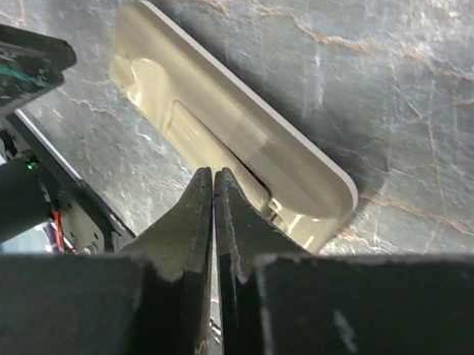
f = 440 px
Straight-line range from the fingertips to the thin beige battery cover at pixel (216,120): 1.0 in.
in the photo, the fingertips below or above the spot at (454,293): Above.
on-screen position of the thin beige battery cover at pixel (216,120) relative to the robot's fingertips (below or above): Above.
